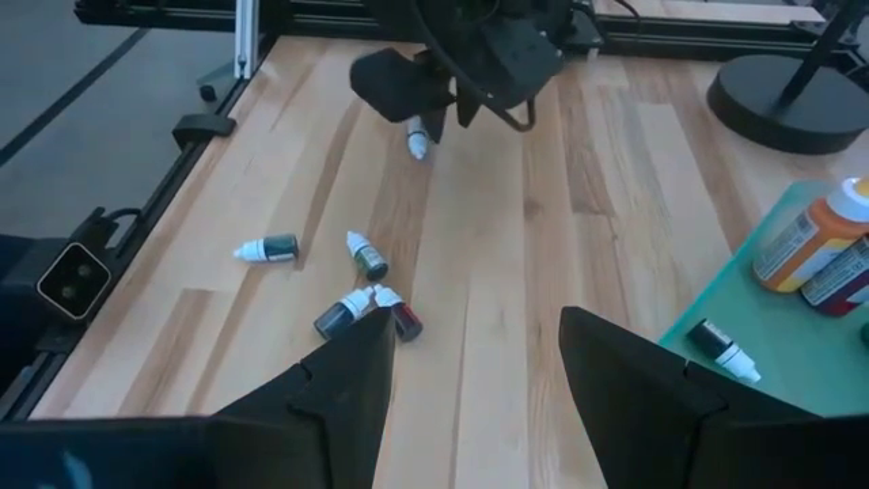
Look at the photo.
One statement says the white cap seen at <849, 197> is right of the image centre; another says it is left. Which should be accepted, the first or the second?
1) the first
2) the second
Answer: 1
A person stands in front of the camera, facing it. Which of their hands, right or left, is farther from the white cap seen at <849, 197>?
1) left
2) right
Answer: 2
